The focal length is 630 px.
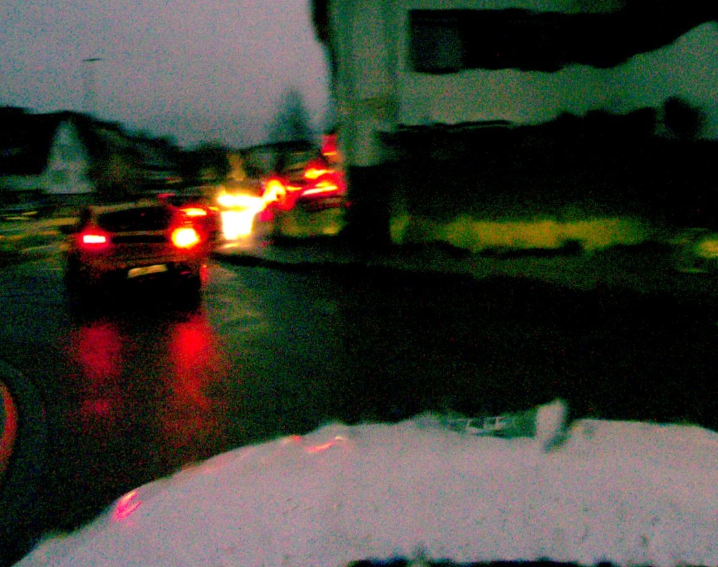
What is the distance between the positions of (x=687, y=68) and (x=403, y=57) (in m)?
7.57

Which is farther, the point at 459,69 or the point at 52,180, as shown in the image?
the point at 52,180

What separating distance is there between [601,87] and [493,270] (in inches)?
404

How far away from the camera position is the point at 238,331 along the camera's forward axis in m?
7.69

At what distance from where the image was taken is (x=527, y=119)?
17.1 meters

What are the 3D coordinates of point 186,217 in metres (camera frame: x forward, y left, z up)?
(10.17, 2.52, 1.02)

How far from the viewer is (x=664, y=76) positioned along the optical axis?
1377 cm

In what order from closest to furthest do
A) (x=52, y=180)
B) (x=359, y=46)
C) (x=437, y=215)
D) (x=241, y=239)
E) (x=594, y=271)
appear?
1. (x=594, y=271)
2. (x=437, y=215)
3. (x=359, y=46)
4. (x=241, y=239)
5. (x=52, y=180)

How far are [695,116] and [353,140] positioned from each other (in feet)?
29.0

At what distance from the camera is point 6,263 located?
18.2 metres

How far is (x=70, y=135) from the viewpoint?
66.1 m

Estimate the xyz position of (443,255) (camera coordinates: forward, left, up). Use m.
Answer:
(12.08, -1.64, 0.51)

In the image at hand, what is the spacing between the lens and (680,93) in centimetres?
1324

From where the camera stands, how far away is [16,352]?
738 centimetres

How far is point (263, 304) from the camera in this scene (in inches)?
362

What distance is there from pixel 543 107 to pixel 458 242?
6.78m

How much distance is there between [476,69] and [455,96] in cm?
96

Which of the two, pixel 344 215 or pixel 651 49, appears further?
pixel 344 215

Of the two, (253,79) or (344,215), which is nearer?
(344,215)

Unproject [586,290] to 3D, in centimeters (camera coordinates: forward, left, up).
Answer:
(821, -306, -14)

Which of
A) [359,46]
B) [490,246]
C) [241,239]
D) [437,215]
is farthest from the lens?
[241,239]

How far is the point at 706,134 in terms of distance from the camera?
12.4 metres

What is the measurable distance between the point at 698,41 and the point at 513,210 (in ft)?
19.5
